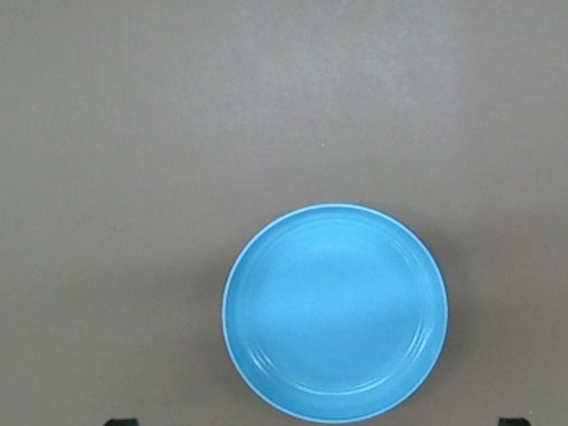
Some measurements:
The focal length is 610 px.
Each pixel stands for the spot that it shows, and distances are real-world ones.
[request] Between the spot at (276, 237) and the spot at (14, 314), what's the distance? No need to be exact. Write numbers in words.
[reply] Twenty-five centimetres
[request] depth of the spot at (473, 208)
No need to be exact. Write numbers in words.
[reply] Fifty-three centimetres
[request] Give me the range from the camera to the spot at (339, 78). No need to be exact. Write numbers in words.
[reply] Fifty-three centimetres
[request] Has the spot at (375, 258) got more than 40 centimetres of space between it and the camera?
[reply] Yes
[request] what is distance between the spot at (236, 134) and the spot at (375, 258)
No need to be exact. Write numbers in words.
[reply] Seventeen centimetres
